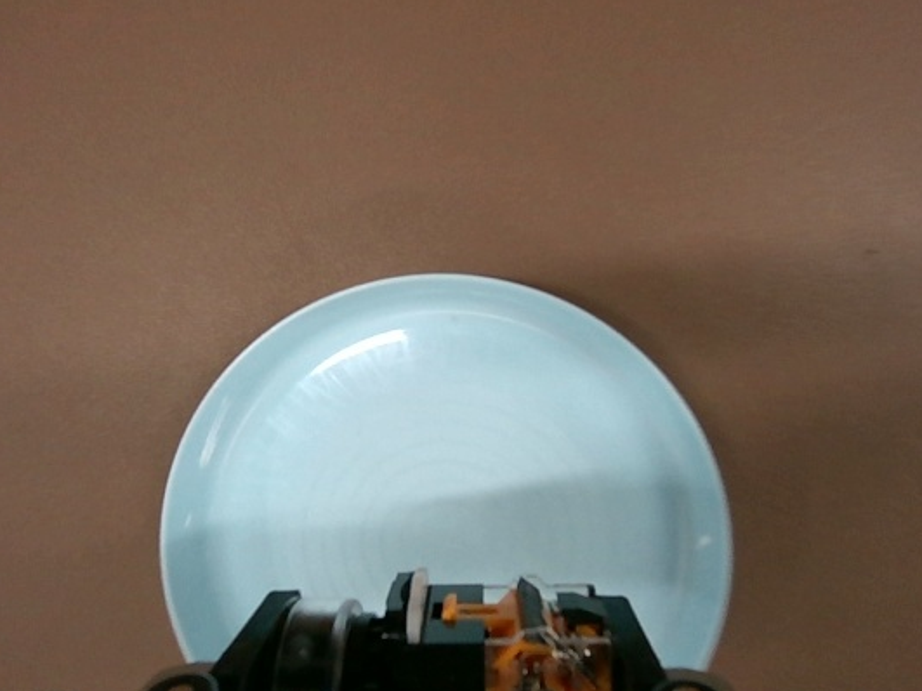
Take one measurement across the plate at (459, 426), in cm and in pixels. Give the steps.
Real size ≈ 17.5 cm
Opposite edges: (172, 465), (717, 473)
Size in the image = √((717 - 172)² + (473 - 465)²) = 545 px
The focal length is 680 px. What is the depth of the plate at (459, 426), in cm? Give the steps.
Distance from the camera = focal length · real size / size in the image = 680 · 17.5 / 545 = 21.8 cm
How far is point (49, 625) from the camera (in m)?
0.245
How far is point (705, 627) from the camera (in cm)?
22.2
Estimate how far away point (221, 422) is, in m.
0.218
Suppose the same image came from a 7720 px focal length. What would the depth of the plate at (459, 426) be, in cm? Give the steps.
Distance from the camera = focal length · real size / size in the image = 7720 · 17.5 / 545 = 247.9 cm
